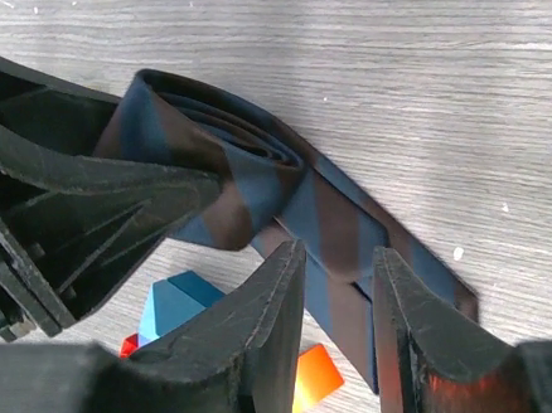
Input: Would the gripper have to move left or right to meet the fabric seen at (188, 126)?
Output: left
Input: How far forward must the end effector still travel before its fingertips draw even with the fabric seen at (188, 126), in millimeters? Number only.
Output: 79
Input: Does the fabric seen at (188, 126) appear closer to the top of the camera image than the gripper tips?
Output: yes
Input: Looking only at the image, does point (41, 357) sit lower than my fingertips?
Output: yes
